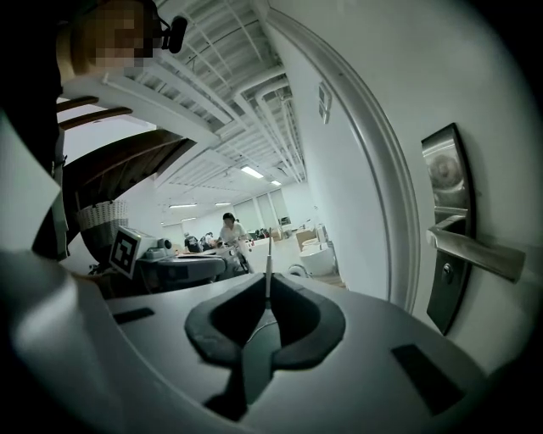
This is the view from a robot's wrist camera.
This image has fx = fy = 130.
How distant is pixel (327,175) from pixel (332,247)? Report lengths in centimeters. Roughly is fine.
155 cm

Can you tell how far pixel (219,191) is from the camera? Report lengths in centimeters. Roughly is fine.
348 cm

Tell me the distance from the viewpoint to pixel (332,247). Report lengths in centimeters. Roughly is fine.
210 cm

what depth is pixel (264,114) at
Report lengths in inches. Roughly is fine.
53 in

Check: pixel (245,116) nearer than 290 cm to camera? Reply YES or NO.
YES

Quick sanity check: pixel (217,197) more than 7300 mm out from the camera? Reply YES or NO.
NO

